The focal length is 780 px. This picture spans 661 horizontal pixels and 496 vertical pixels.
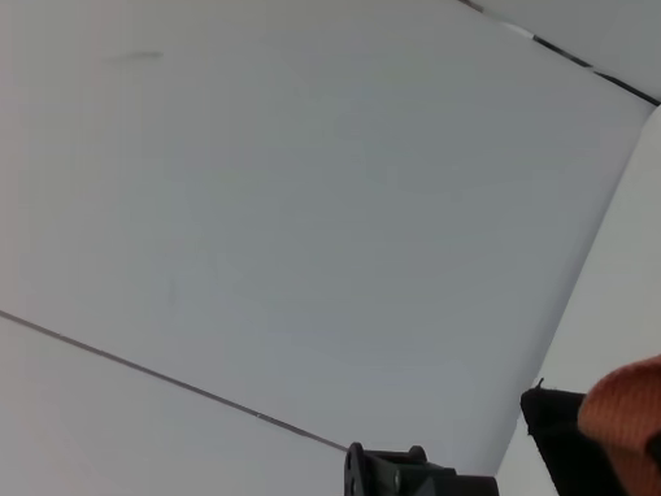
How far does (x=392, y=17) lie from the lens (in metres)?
0.682

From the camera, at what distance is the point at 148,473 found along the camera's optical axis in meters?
0.661

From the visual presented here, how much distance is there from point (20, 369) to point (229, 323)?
0.549 feet

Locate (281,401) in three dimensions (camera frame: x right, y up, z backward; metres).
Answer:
(-0.042, -0.132, -0.678)

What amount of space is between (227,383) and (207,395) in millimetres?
19

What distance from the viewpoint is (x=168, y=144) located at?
661 millimetres

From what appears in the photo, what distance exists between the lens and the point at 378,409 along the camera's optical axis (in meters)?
0.689

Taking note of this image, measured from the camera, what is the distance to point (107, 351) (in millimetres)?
657

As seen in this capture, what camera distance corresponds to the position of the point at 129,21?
0.655m

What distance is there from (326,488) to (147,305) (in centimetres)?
22.0

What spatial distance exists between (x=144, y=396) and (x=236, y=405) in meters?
0.076

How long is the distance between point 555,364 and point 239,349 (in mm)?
271

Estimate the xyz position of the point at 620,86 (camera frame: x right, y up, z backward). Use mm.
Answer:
(260, 145, -698)

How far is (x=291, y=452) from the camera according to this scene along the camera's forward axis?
0.680 metres

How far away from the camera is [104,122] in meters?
0.654

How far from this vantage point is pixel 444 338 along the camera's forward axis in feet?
2.281

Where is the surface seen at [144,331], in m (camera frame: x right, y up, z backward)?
(-0.154, -0.069, -0.661)

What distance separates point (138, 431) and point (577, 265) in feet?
1.334
